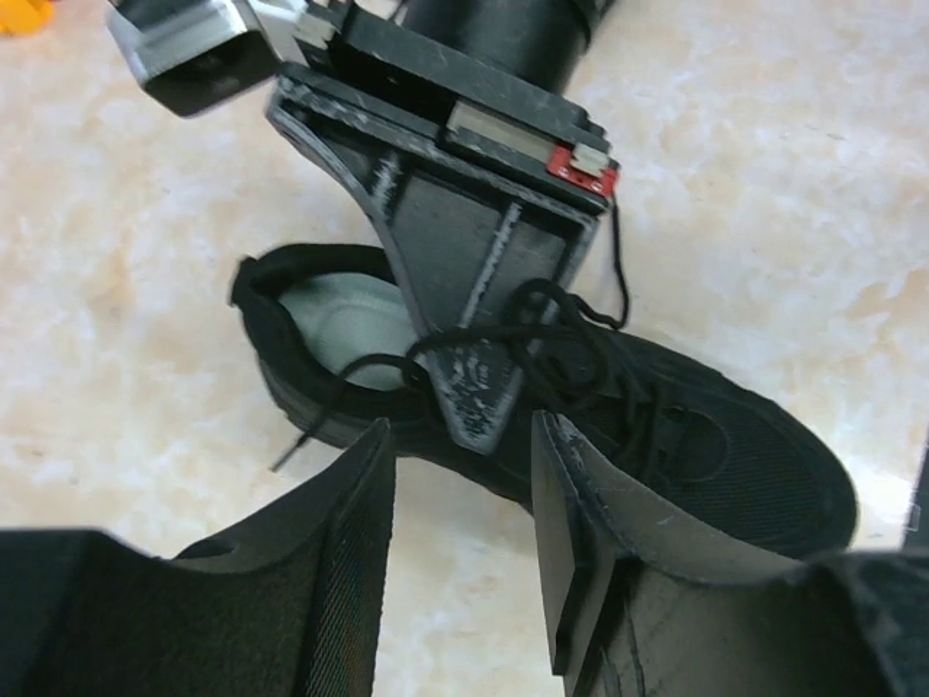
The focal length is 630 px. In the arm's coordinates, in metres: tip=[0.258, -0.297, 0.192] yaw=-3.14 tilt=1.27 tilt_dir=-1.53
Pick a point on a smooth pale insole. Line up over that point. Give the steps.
Smooth pale insole: at (346, 308)
Where the gripper would land: (515, 525)
Gap right in the image: about -0.075 m
Gap up in the image: about 0.094 m
Image right, in the arm's axes = (cos(yaw), sin(yaw)) = (cos(-3.14), sin(-3.14)) = (-1.000, -0.002)
Image up, in the arm's axes = (-sin(yaw), cos(yaw)) = (0.002, -1.000)
Move = gap right * image right + gap up * image up = -0.075 * (-1.000, -0.002) + 0.094 * (0.002, -1.000) = (0.075, -0.094) m
New position = tip + move = (0.258, -0.297) + (0.075, -0.094) = (0.333, -0.391) m
Distance to move = sqrt(0.075^2 + (-0.094)^2) = 0.120 m
Lined up before moving (within 0.02 m)? 0.120 >= 0.02, so no
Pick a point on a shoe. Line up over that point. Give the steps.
Shoe: at (688, 431)
Where the gripper would land: (515, 525)
Gap right in the image: about 0.074 m
Gap up in the image: about 0.026 m
Image right, in the arm's axes = (cos(yaw), sin(yaw)) = (cos(-3.14), sin(-3.14)) = (-1.000, -0.002)
Image up, in the arm's axes = (-sin(yaw), cos(yaw)) = (0.002, -1.000)
Move = gap right * image right + gap up * image up = 0.074 * (-1.000, -0.002) + 0.026 * (0.002, -1.000) = (-0.074, -0.026) m
New position = tip + move = (0.258, -0.297) + (-0.074, -0.026) = (0.184, -0.323) m
Distance to move = sqrt((-0.074)^2 + (-0.026)^2) = 0.078 m
Lined up before moving (within 0.02 m)? 0.078 >= 0.02, so no
